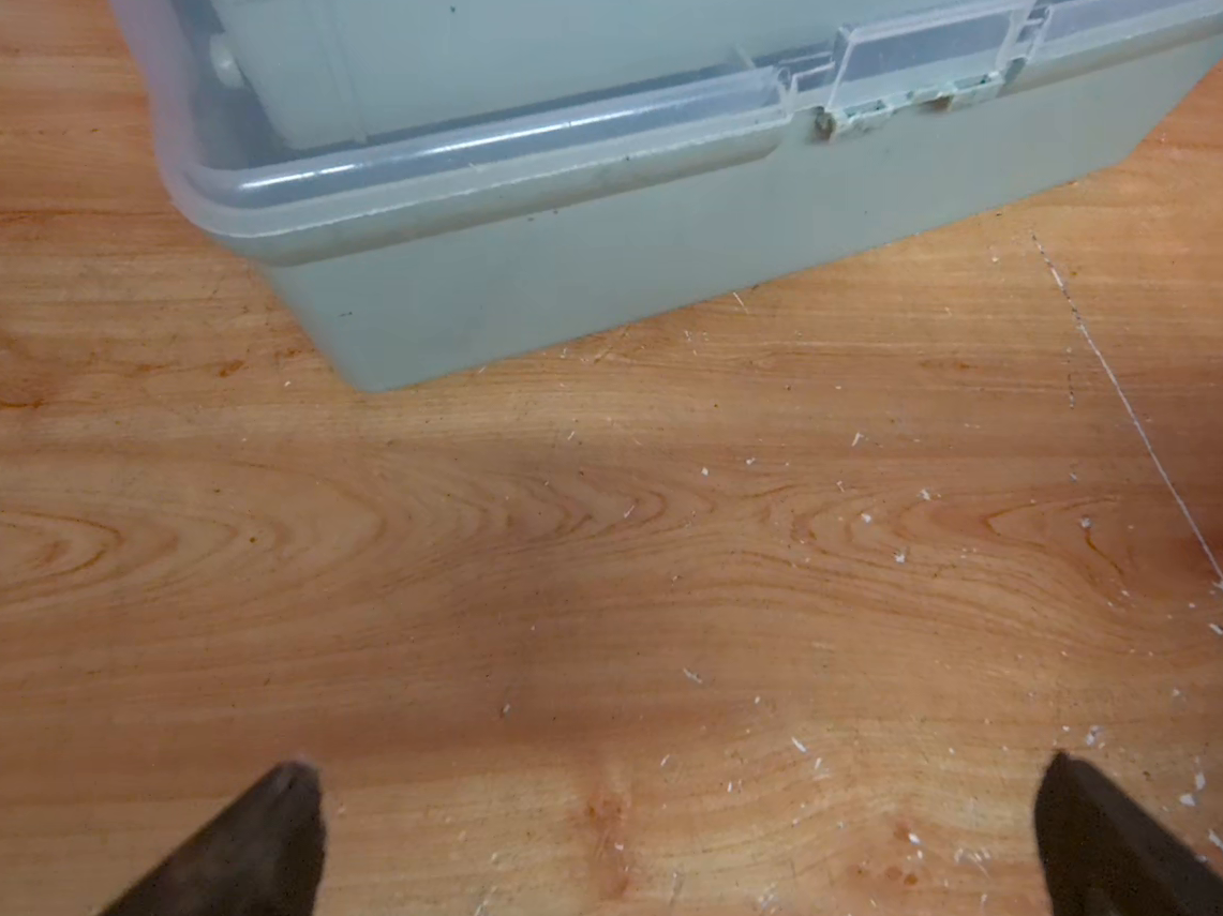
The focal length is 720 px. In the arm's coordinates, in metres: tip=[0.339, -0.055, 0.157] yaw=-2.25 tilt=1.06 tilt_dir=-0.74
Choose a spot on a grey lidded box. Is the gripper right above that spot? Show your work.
Grey lidded box: pixel (630, 43)
Spot straight below the gripper: (620, 854)
Offset right in the image ~ -0.009 m
Offset up in the image ~ 0.173 m
Image right, in the arm's axes = (cos(yaw), sin(yaw)) = (cos(-2.25), sin(-2.25)) = (-0.628, -0.778)
Image up, in the arm's axes = (-sin(yaw), cos(yaw)) = (0.778, -0.628)
Move = offset right * image right + offset up * image up = -0.009 * (-0.628, -0.778) + 0.173 * (0.778, -0.628) = (0.140, -0.102) m
Target = tip + move = (0.339, -0.055) + (0.140, -0.102) = (0.479, -0.157) m
Distance to move = sqrt(0.140**2 + (-0.102)**2) = 0.173 m
Lined up (within 0.02 m)? 0.173 >= 0.02, so no
